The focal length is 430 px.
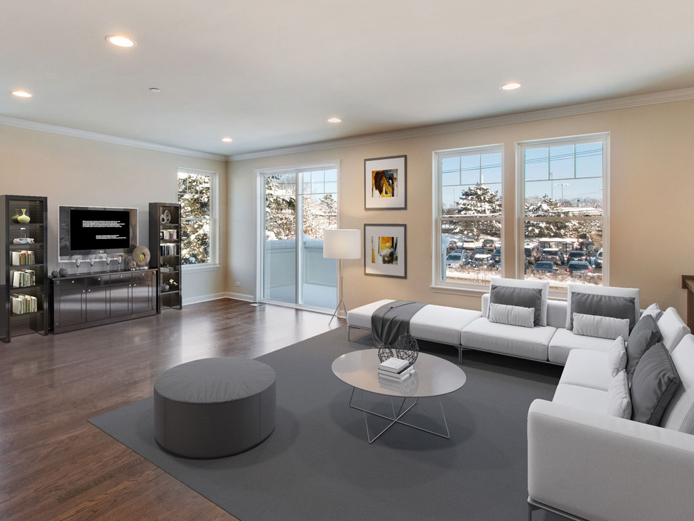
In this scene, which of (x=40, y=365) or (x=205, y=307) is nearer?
(x=40, y=365)

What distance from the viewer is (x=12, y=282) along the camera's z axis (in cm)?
497

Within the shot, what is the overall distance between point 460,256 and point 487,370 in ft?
6.03

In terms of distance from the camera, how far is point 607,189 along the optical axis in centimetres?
457

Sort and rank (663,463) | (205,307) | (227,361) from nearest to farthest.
(663,463), (227,361), (205,307)

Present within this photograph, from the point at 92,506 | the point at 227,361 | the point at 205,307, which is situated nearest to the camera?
the point at 92,506

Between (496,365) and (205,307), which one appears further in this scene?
(205,307)

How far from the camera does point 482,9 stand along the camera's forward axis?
103 inches

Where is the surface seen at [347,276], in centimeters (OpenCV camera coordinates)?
(0, 24, 645)

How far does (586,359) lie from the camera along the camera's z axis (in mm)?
3282

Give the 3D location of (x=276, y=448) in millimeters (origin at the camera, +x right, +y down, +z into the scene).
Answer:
(-434, 1155, 2610)

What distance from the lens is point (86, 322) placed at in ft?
18.0

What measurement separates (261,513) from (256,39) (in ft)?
9.55

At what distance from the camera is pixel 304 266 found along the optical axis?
7.07 m

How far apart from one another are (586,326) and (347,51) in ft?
10.3

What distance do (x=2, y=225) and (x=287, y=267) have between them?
12.8 ft

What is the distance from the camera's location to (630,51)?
127 inches

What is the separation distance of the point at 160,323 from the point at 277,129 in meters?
3.12

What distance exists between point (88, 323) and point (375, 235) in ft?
13.3

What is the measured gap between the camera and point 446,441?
2.74 metres

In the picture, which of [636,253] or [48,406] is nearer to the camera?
[48,406]

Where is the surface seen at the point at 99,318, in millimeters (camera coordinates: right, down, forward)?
(-3351, 786, 5629)

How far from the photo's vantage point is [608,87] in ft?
13.3
